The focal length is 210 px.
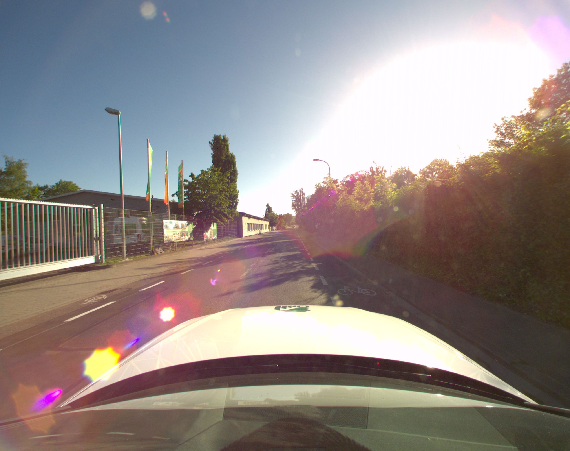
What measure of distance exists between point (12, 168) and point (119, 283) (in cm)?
5963

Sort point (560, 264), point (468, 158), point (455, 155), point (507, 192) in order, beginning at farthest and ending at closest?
point (468, 158) > point (455, 155) > point (507, 192) > point (560, 264)

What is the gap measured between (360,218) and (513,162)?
8.55 metres

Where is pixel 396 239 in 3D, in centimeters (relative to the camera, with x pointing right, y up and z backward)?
(426, -58, -845)

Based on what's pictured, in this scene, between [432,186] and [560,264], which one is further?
[432,186]

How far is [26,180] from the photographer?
44.6 meters

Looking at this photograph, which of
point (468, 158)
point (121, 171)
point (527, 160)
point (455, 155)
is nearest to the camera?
point (527, 160)

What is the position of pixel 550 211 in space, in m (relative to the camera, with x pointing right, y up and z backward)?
(4.27, 0.21, -3.49)

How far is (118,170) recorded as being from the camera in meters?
10.7

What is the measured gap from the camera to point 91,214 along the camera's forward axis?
364 inches

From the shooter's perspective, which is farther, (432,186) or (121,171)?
(121,171)

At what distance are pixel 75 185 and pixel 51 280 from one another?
218ft

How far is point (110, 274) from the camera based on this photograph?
25.8ft

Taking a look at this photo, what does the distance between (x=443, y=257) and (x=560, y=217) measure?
2724 mm

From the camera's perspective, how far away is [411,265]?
7.00 metres

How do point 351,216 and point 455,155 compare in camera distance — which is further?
point 351,216

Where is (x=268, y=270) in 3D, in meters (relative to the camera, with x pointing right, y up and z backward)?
(-0.71, -1.58, -7.31)

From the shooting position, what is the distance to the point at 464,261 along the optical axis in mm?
5156

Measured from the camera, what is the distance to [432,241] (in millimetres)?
6276

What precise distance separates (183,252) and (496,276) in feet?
49.0

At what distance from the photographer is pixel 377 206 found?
10.3 meters

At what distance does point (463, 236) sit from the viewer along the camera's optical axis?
5.21 meters

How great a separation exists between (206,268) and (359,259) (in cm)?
626
